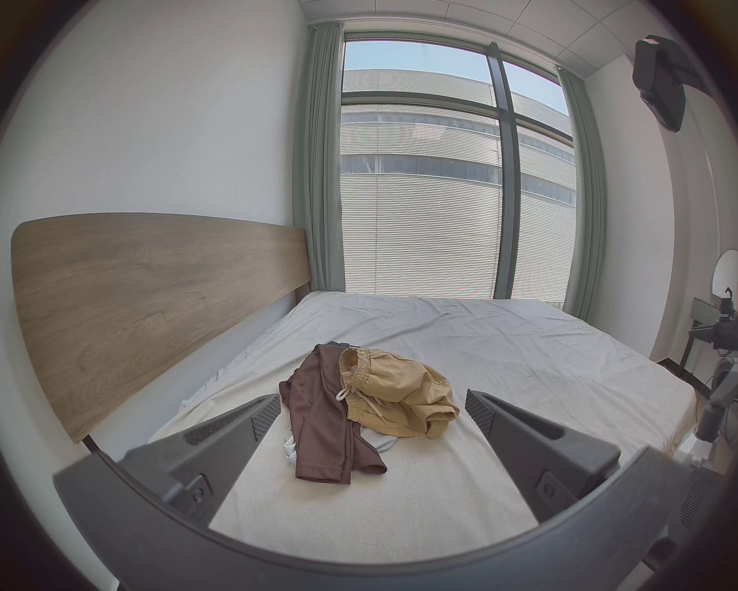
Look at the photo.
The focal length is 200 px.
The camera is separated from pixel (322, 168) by 124 cm.
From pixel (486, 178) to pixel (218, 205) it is 186 cm.
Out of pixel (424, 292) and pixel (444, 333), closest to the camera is pixel (444, 333).
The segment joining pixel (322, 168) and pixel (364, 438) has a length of 151 cm.
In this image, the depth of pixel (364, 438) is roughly 35 cm.
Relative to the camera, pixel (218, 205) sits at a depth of 61 cm.
